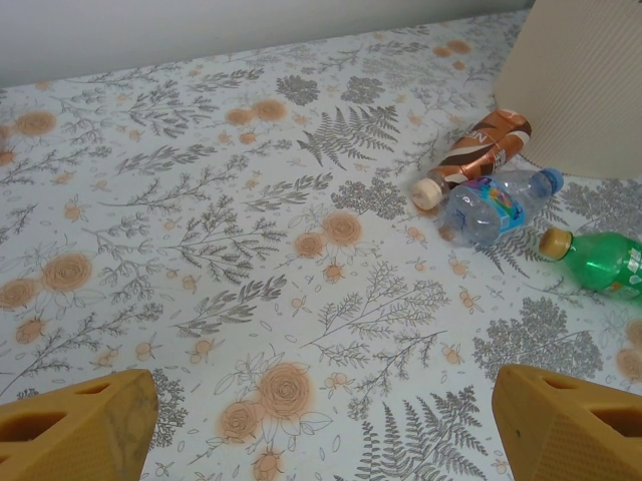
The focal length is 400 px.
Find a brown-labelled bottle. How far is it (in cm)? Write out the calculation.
Position in the image: (498, 137)
Opposite edges: (455, 143), (481, 175)
Size in the image = sqrt((481 - 455)^2 + (175 - 143)^2) = 41 px
Physical size ≈ 4.6 cm
Distance from the camera = focal length * physical size / size in the image = 400 * 4.6 / 41 = 44.9 cm
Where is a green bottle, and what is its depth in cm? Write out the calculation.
Position in the image: (605, 261)
Opposite edges: (584, 285), (603, 232)
Size in the image = sqrt((603 - 584)^2 + (285 - 232)^2) = 56 px
Physical size ≈ 5.6 cm
Distance from the camera = focal length * physical size / size in the image = 400 * 5.6 / 56 = 40.0 cm
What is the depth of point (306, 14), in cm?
61.4
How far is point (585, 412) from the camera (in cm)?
6.7
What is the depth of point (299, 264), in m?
0.389
